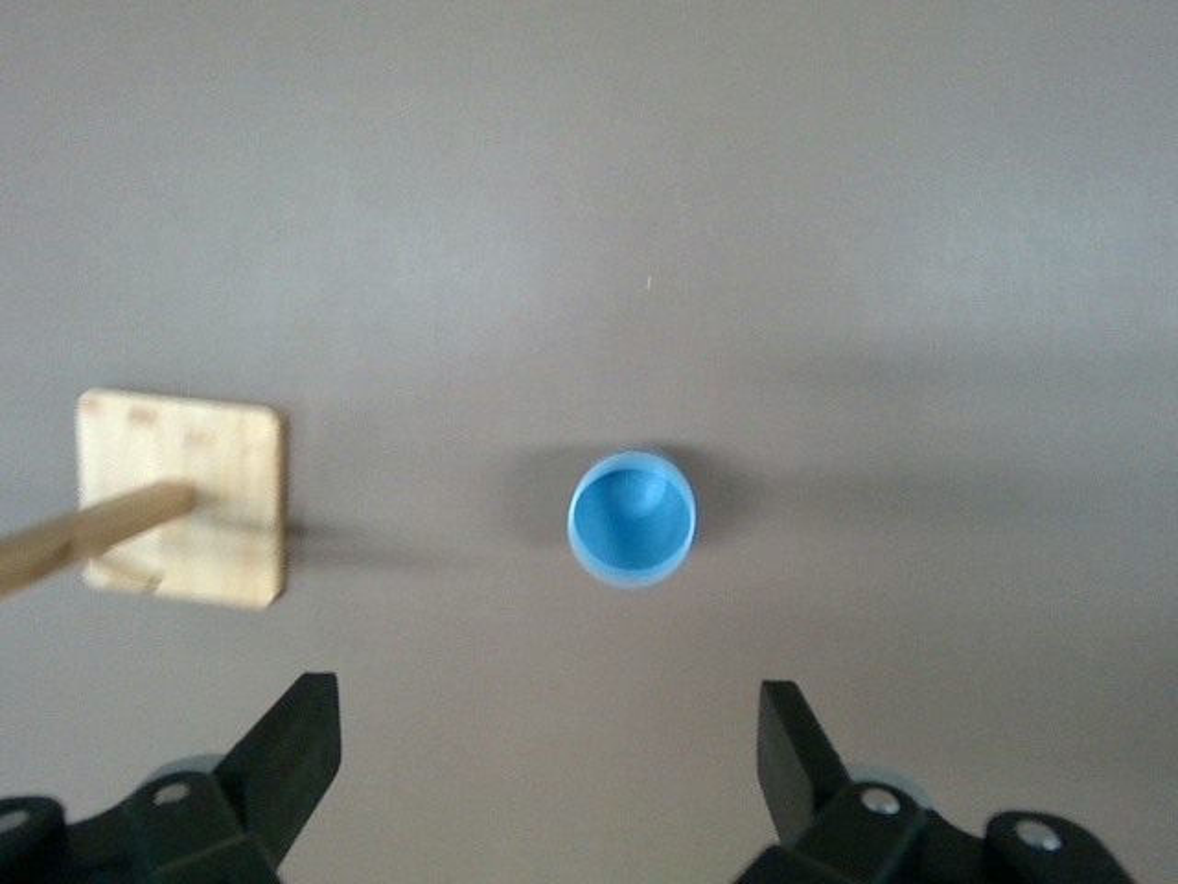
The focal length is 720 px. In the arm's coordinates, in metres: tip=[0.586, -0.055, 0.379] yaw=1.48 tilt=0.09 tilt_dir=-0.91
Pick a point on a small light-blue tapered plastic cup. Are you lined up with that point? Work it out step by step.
Small light-blue tapered plastic cup: pixel (632, 507)
Going straight down, the gripper lands at: (613, 457)
Offset right in the picture ≈ 0.013 m
Offset up in the picture ≈ -0.038 m
Picture right, in the arm's axes = (cos(yaw), sin(yaw)) = (cos(1.48), sin(1.48)) = (0.091, 0.996)
Picture up, in the arm's axes = (-sin(yaw), cos(yaw)) = (-0.996, 0.091)
Move = offset right × picture right + offset up × picture up = 0.013 × (0.091, 0.996) + (-0.038) × (-0.996, 0.091) = (0.039, 0.009) m
New position = tip + move = (0.586, -0.055) + (0.039, 0.009) = (0.625, -0.046) m
Distance to move = √(0.039² + 0.009²) = 0.040 m
Lined up (within 0.02 m)? 0.040 ≥ 0.02, so no
